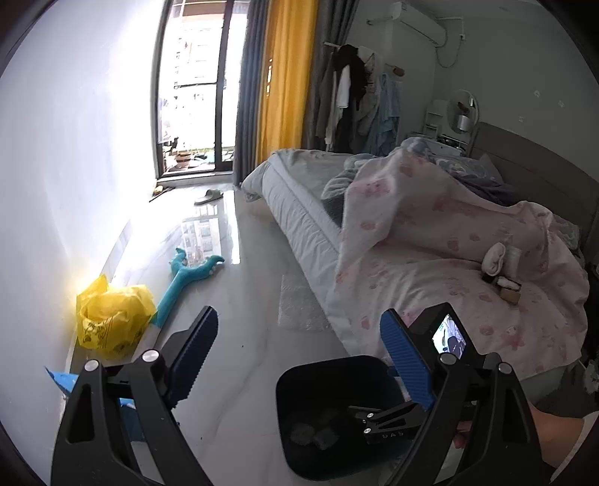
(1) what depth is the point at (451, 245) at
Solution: It's about 39.5 cm away.
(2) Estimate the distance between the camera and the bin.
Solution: 37.2 cm from the camera.
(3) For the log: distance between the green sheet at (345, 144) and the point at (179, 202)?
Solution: I can't tell, because I don't see any green sheet.
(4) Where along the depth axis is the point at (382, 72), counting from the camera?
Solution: Its depth is about 155.7 cm.
